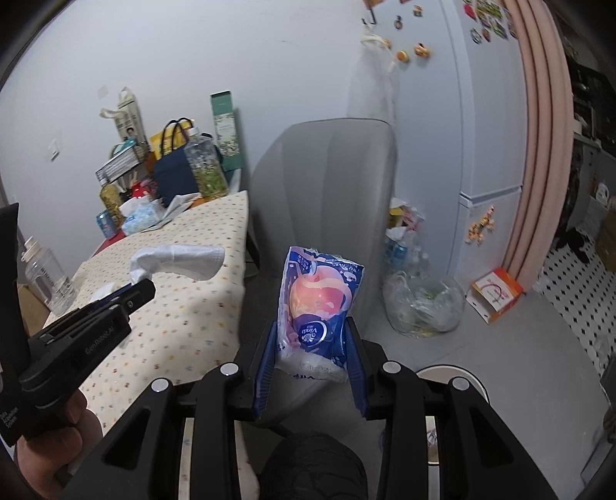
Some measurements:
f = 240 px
Operator: Imagine sliding the masks at <181, 262> to where the grey chair at <327, 185> is: how far left/right, up/down and forward/back does it go, by the camera's axes?
A. 15.1 centimeters right, 18.8 centimeters down, 37.5 centimeters forward
B. 15.1 centimeters left, 18.8 centimeters up, 37.5 centimeters forward
C. 15.1 centimeters left, 18.8 centimeters down, 37.5 centimeters forward
D. 15.1 centimeters right, 18.8 centimeters up, 37.5 centimeters forward
Robot: D
Operator: Considering only the vertical axis of the image, is the grey chair at <327, 185> down or up from the blue tissue packet at <318, 308>?
A. up
B. down
Robot: A
Operator: The orange box at <497, 294> doesn't move. Which direction in the frame, up or down, does the grey chair at <327, 185> have to travel to reach it?
A. up
B. down
Robot: B
Operator: which direction does the orange box at <497, 294> need to be dragged to reach the grey chair at <327, 185>, right or left?
A. right
B. left
Robot: B
Operator: Would a robot that picked up the masks at <181, 262> and carried it to the orange box at <497, 294> need to move it farther from the camera or closer to the camera?
A. farther
B. closer
Robot: A
